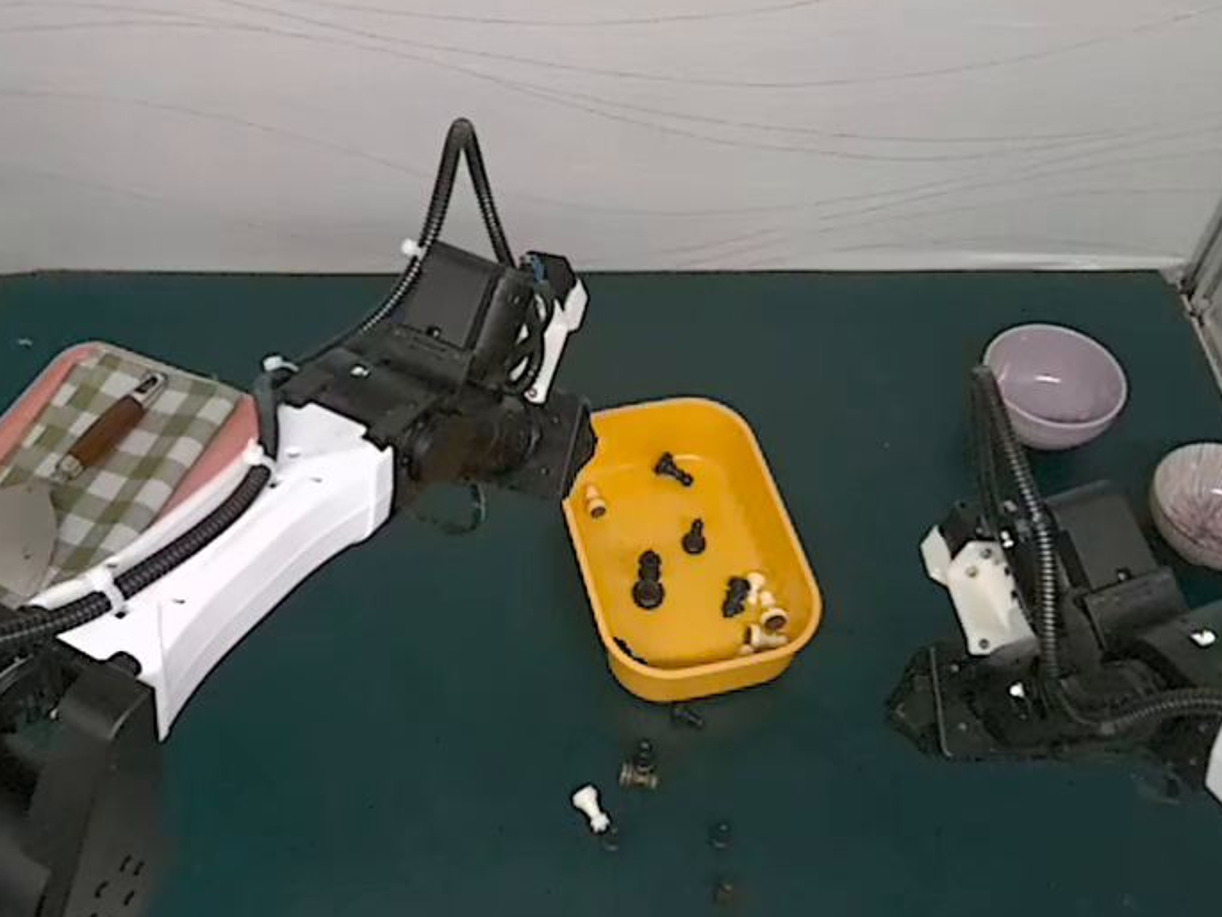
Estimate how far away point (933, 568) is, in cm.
79.1
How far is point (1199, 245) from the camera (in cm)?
125.1
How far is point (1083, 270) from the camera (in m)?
1.247
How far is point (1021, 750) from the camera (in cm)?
71.9
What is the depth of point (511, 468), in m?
0.787
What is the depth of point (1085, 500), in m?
0.654
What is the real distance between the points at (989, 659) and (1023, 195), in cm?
60.6
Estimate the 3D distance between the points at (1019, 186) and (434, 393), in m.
0.764
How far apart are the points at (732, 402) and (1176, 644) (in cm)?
51.4
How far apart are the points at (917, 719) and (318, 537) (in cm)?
37.2
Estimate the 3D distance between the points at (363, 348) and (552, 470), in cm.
15.3
